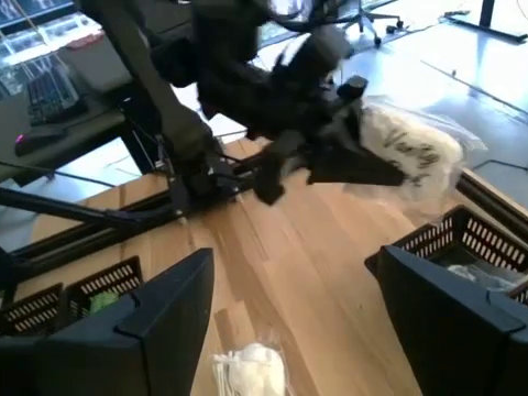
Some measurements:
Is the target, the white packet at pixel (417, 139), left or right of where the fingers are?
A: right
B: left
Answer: A
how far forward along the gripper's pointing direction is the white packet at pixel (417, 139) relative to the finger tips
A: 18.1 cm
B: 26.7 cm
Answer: A
